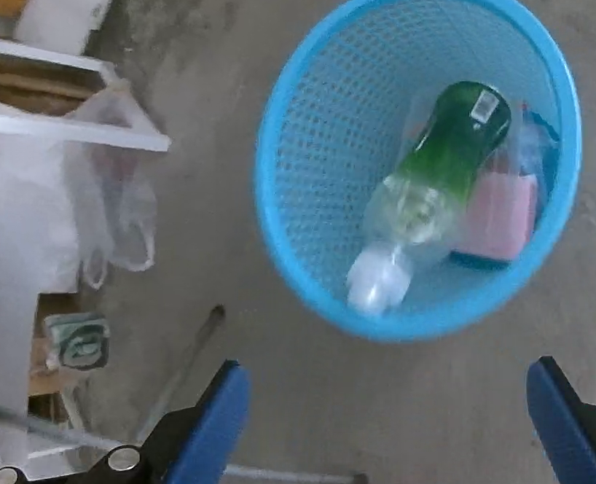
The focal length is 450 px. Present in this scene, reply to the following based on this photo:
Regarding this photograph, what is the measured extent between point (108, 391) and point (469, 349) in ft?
3.19

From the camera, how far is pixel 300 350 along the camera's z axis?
574 millimetres

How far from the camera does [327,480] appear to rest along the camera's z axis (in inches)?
20.66

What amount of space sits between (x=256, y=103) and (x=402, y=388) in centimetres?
46.7

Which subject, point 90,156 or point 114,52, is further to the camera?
point 114,52

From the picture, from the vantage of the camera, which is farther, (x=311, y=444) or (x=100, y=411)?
(x=100, y=411)

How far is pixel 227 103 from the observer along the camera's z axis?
0.73 meters

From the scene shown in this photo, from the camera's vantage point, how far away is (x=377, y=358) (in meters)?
0.49

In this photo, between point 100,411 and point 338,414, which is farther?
point 100,411

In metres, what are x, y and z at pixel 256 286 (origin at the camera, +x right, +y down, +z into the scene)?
(-0.061, 0.062, 0.640)

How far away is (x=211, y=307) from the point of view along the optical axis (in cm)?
71.8

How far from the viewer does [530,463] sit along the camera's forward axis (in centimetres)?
35.9

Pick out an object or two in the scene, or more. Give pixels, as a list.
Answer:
- green plastic bottle [455,144]
- blue mesh basket [305,155]

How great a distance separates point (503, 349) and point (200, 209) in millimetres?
537

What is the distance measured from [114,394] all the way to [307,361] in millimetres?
725

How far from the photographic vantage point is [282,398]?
1.961 ft

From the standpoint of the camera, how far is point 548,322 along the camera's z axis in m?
0.36

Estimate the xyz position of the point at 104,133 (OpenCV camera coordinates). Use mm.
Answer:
(-358, -195, 748)
